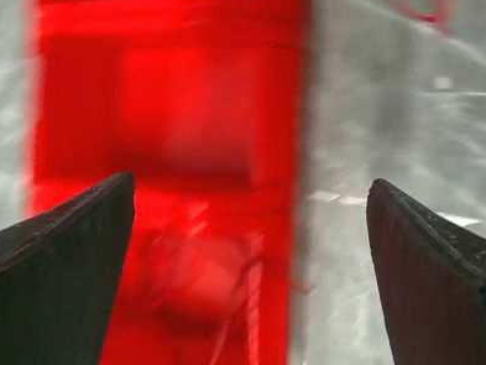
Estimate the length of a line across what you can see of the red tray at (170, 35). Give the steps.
Physical span ~ 18.0 cm
Opposite edges: (35, 114), (298, 121)
Span in pixels = sqrt((298 - 35)**2 + (121 - 114)**2) = 263 px
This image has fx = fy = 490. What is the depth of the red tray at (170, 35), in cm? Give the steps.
Distance from the camera = focal length * physical span / span in pixels = 490 * 18.0 / 263 = 33.5 cm
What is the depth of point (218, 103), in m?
0.37
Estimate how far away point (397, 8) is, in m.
0.32
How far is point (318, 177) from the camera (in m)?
0.34
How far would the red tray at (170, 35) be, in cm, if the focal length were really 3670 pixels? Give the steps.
Distance from the camera = focal length * physical span / span in pixels = 3670 * 18.0 / 263 = 251.2 cm
